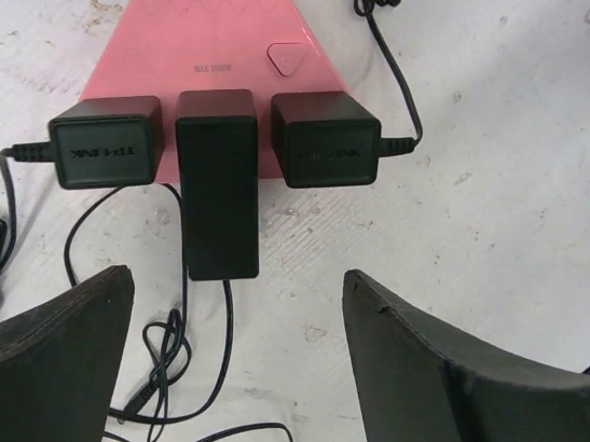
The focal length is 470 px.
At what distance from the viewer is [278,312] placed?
0.27 m

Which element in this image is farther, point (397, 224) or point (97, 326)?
point (397, 224)

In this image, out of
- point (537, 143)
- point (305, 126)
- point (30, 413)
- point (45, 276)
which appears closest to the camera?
point (30, 413)

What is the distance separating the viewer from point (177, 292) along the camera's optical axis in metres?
0.26

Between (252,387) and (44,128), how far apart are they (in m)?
0.19

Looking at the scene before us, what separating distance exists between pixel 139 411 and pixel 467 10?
291 millimetres

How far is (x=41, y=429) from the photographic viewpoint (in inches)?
3.22

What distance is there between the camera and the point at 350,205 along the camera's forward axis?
26.3 cm

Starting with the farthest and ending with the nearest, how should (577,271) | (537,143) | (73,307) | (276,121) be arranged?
(577,271)
(537,143)
(276,121)
(73,307)

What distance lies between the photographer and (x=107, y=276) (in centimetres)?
12.7

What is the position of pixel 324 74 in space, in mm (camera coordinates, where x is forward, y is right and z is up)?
(206, 12, 64)

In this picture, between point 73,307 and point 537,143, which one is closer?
point 73,307

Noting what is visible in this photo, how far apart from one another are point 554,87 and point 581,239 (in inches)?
3.60

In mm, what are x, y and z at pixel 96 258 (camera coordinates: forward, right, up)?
(250, -110, -21)

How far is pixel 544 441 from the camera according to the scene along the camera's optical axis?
0.170ft

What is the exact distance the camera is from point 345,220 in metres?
0.27

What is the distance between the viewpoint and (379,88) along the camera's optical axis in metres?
0.25

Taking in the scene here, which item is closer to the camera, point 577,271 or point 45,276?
point 45,276

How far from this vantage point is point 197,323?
0.879 feet

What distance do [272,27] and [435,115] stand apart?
0.11 meters

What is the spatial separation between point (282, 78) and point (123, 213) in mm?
113

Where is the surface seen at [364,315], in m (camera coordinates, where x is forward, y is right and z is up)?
(0.118, 0.017, -0.023)

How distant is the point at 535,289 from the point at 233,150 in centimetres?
21.8
